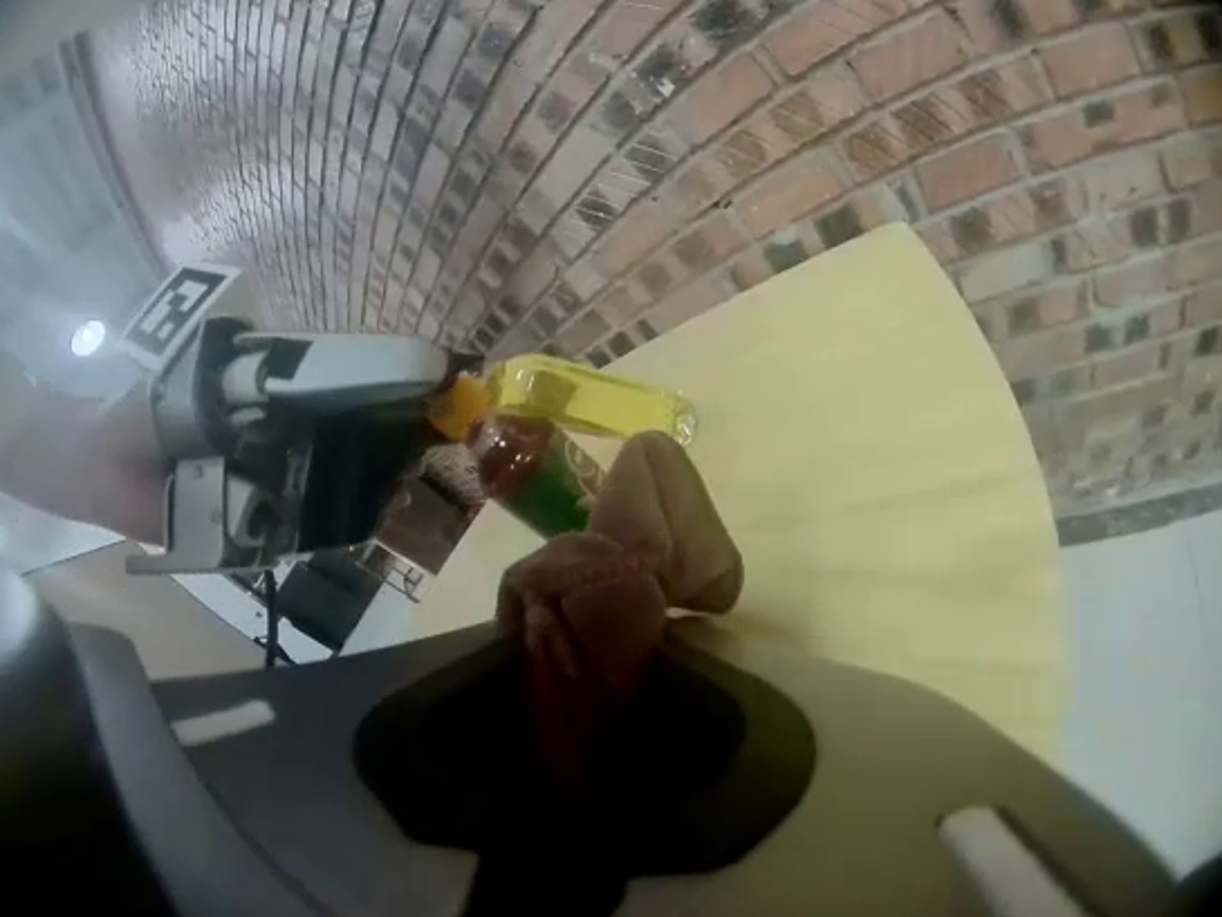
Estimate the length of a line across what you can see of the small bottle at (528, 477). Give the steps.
Real size ≈ 4.7 cm
Opposite edges: (507, 506), (562, 432)
Apparent size = √((562 − 507)² + (506 − 432)²) = 92 px
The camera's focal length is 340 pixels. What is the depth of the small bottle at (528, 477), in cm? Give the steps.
Distance = focal length × real size / apparent size = 340 × 4.7 / 92 = 17.4 cm
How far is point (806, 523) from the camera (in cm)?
14.6
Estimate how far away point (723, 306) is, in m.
0.41
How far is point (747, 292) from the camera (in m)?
0.38
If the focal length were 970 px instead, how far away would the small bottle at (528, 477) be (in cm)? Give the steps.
Distance = focal length × real size / apparent size = 970 × 4.7 / 92 = 49.6 cm
